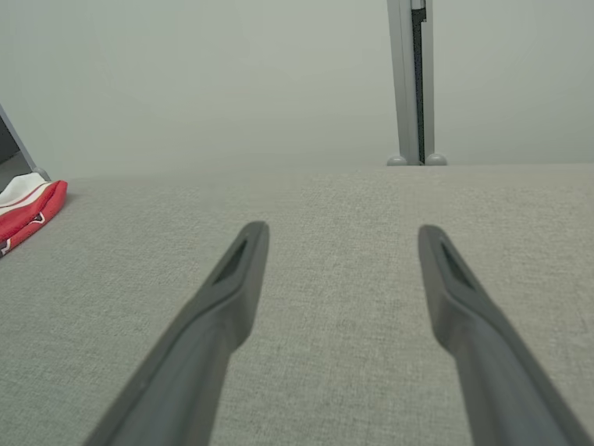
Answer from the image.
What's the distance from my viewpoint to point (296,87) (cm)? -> 67.3
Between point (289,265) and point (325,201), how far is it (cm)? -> 9.3
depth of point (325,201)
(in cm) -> 35.2
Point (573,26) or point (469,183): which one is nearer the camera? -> point (469,183)
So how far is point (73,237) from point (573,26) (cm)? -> 66.6
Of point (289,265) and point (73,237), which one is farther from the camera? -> point (73,237)
